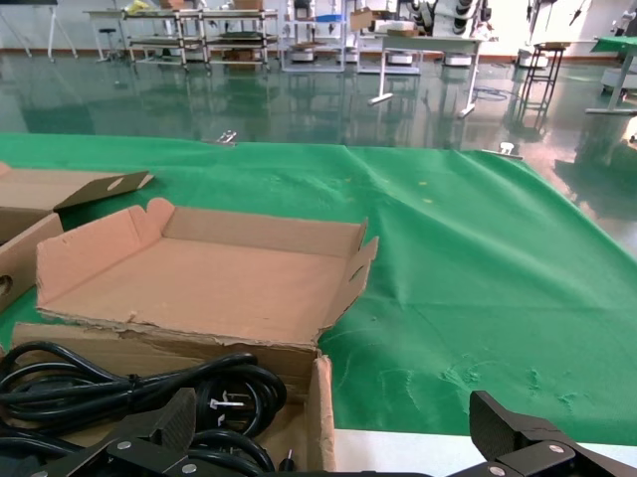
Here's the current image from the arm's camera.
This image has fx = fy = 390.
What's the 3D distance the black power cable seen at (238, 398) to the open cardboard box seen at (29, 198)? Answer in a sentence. The 3D distance between the black power cable seen at (238, 398) and the open cardboard box seen at (29, 198) comes to 47.9 centimeters.
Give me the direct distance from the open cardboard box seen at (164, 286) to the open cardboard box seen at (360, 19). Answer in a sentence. The vector from the open cardboard box seen at (164, 286) to the open cardboard box seen at (360, 19) has a length of 314.9 centimeters.
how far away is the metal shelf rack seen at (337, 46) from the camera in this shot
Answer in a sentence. Seen from the camera, the metal shelf rack seen at (337, 46) lies at a depth of 435.8 centimeters.
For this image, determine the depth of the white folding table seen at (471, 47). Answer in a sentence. From the look of it, the white folding table seen at (471, 47) is 257.9 centimeters from the camera.
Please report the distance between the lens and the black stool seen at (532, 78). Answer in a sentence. In this image, the depth of the black stool seen at (532, 78) is roughly 389.2 centimeters.
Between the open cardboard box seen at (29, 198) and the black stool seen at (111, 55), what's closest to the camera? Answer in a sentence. For the open cardboard box seen at (29, 198) versus the black stool seen at (111, 55), closer to the camera is the open cardboard box.
